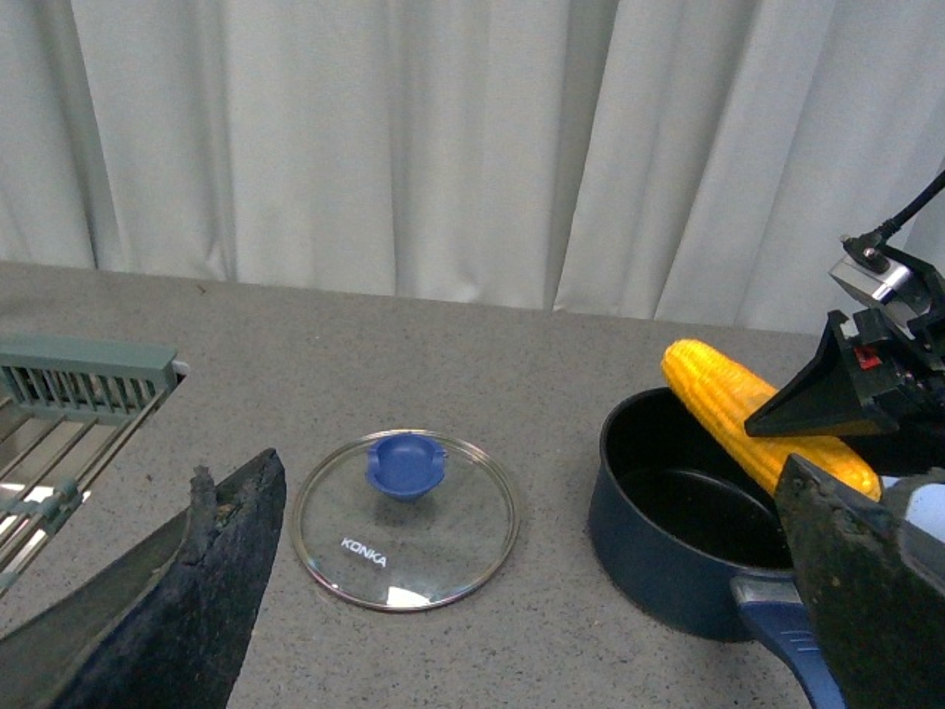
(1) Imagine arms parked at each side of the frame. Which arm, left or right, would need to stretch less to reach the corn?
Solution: right
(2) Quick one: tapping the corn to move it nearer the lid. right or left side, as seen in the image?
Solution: right
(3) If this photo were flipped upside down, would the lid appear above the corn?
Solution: yes
